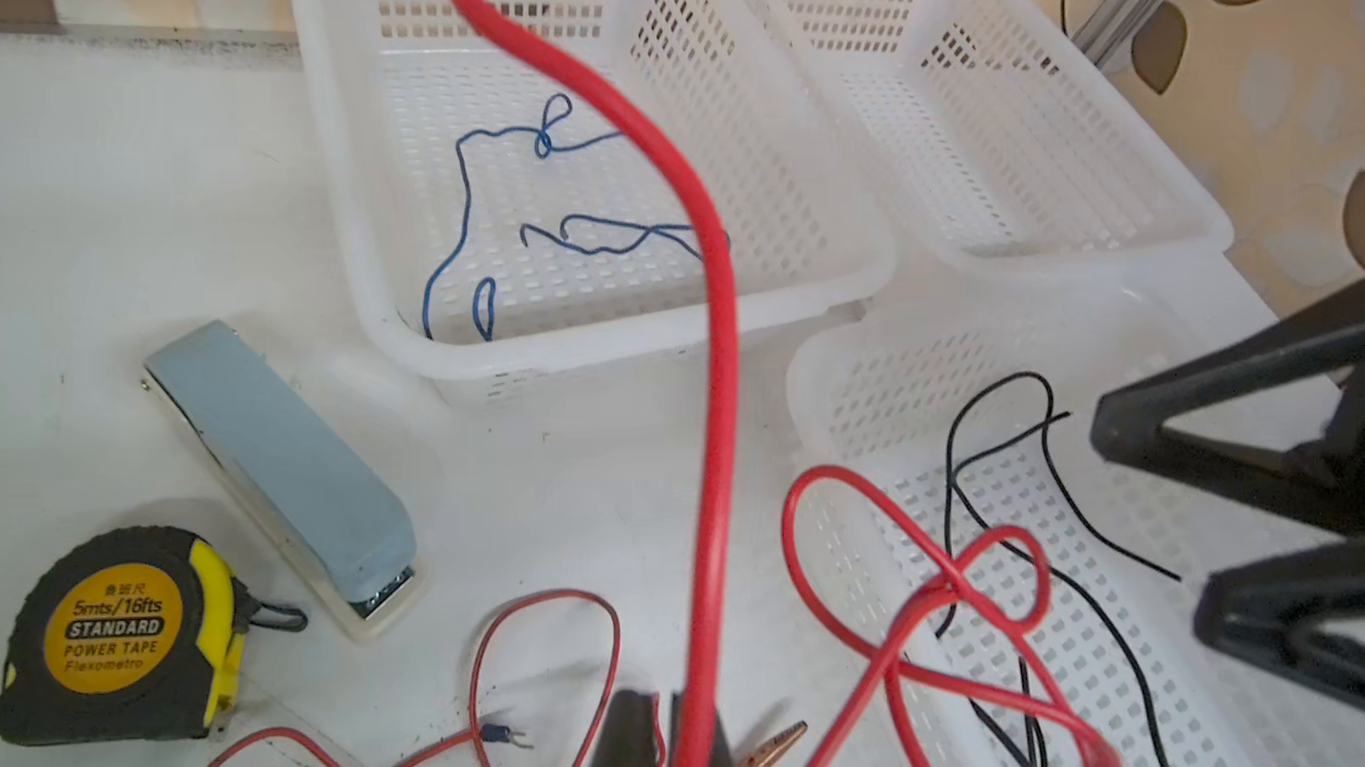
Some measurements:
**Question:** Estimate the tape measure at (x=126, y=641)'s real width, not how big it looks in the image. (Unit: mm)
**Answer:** 80

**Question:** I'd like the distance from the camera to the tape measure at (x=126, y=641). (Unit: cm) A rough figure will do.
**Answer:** 24

